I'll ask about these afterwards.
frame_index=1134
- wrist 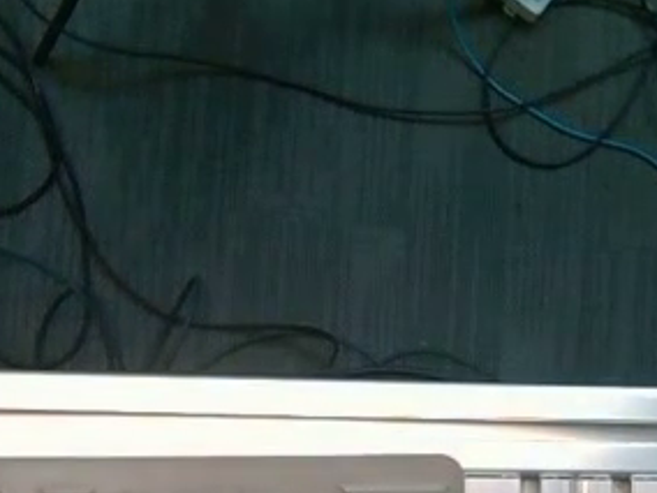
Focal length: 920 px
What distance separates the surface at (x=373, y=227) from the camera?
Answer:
In this image, the depth of the surface at (x=373, y=227) is roughly 123 cm.
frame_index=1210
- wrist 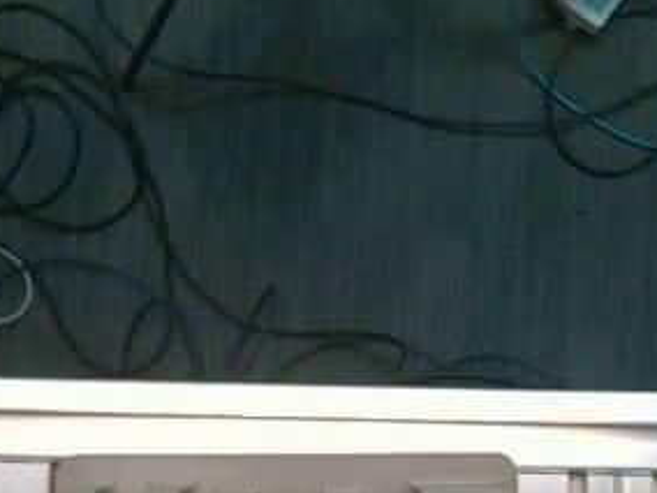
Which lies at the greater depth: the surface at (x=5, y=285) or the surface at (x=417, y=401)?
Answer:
In this photo, of the surface at (x=5, y=285) and the surface at (x=417, y=401), the more distant one is the surface at (x=5, y=285).
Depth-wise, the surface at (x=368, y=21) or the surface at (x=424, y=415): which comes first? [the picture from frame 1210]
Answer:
Between the surface at (x=368, y=21) and the surface at (x=424, y=415), the lens is nearest to the surface at (x=424, y=415).
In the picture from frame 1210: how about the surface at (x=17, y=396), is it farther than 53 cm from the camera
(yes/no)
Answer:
No.
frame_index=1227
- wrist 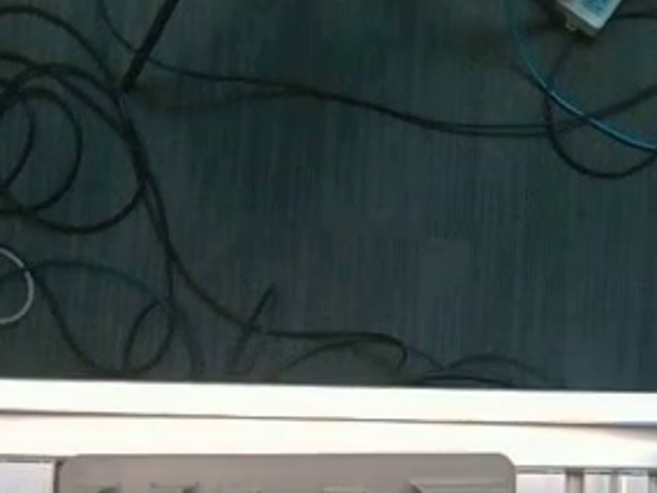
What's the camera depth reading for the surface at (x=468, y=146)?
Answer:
The camera is separated from the surface at (x=468, y=146) by 130 cm.
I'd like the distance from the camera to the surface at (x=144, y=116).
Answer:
The surface at (x=144, y=116) lies at roughly 132 cm from the camera.
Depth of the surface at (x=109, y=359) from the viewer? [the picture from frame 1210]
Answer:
The surface at (x=109, y=359) is at a depth of 125 cm.
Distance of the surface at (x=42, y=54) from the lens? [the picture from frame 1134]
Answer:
Looking through the camera, the surface at (x=42, y=54) is about 125 cm away.
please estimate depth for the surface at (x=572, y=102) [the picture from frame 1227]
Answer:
As far as I can tell, the surface at (x=572, y=102) is 131 cm from the camera.
